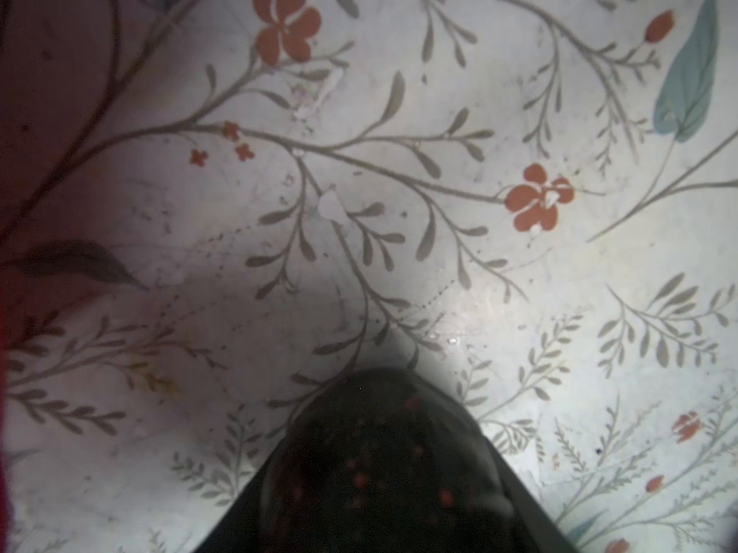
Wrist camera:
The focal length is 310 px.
Looking through the camera, point (x=300, y=348) is about 9.1 centimeters away.
Looking through the camera, point (x=72, y=20) is about 6.8 centimeters away.
Looking through the camera, point (x=177, y=189) is about 7.8 centimeters away.
Looking through the camera, point (x=19, y=212) is about 7.6 centimeters away.
Looking through the camera, point (x=285, y=265) is about 8.5 centimeters away.
